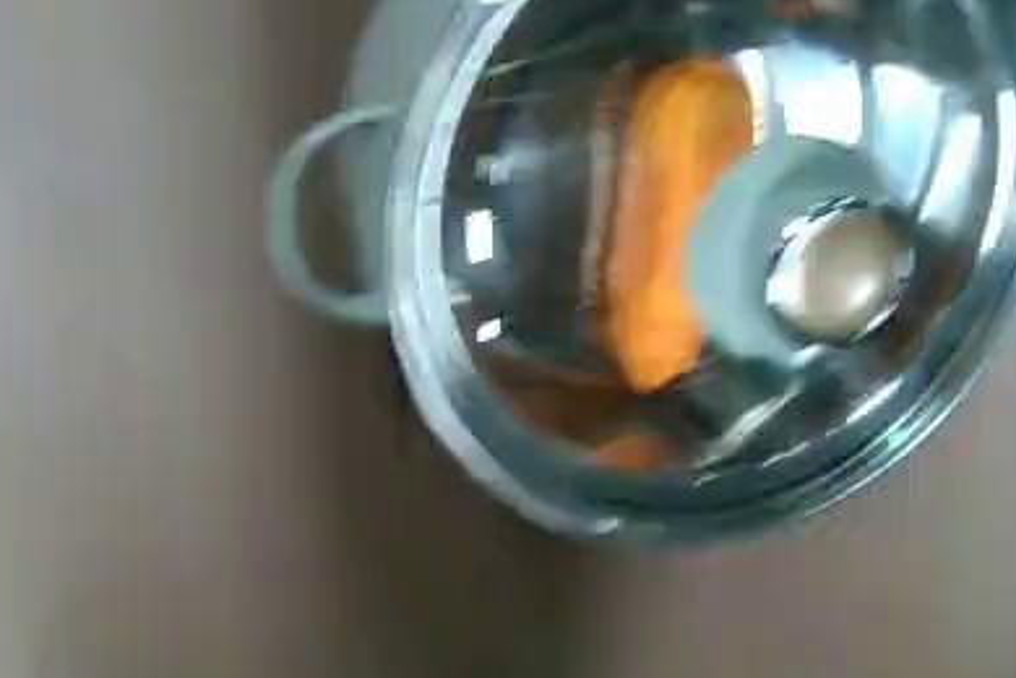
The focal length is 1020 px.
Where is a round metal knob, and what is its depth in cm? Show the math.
Location: (837, 280)
Opposite edges: (816, 341), (864, 203)
Apparent size = sqrt((864 - 816)**2 + (341 - 203)**2) = 146 px
Actual size ~ 4.2 cm
Depth = focal length * actual size / apparent size = 1020 * 4.2 / 146 = 29.3 cm
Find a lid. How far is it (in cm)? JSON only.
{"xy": [623, 176], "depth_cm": 40.1}
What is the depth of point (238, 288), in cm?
45.5
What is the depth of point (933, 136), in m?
0.378
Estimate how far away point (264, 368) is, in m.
0.472
